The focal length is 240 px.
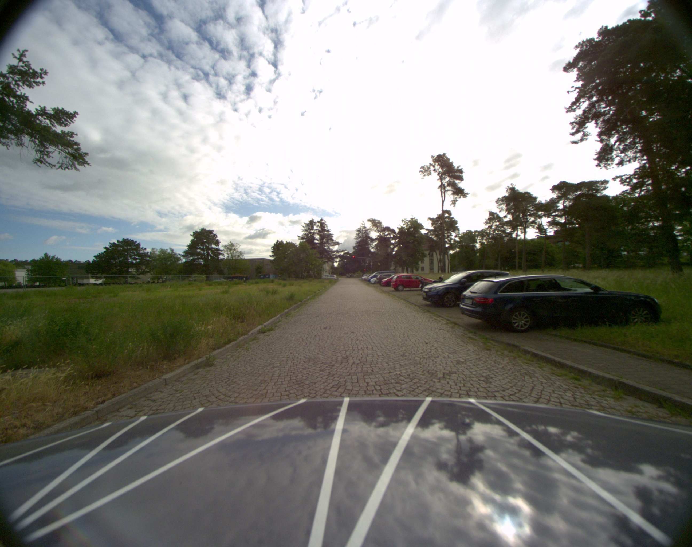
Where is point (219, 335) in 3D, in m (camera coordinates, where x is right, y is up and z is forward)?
(-3.29, -1.52, 6.23)

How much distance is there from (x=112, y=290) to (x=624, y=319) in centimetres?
3478

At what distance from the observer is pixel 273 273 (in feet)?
197

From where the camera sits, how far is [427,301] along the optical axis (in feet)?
38.8

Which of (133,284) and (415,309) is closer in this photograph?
(415,309)

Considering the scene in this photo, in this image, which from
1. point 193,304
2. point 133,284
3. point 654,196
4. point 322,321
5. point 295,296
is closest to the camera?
point 322,321

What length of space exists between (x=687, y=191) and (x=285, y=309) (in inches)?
1086

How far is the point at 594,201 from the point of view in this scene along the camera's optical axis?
45321 mm

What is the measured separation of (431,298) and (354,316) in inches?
150

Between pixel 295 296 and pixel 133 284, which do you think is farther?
pixel 133 284

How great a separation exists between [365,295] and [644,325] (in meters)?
13.5

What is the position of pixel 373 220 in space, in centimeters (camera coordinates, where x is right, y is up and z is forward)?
(869, 1819, 7987)

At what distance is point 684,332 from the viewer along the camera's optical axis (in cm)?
503

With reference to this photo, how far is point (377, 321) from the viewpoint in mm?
8649

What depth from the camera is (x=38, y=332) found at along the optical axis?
5.17 meters

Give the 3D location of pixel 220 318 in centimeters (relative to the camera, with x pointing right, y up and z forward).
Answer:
(-440, -145, 841)

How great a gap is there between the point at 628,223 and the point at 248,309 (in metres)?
27.8

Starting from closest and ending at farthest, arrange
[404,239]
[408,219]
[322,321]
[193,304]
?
[322,321]
[193,304]
[404,239]
[408,219]

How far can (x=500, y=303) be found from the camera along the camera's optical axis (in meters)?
6.21

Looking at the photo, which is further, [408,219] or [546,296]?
[408,219]

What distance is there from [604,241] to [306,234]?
69857 mm

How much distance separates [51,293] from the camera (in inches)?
748

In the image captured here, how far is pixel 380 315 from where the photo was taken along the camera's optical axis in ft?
32.3
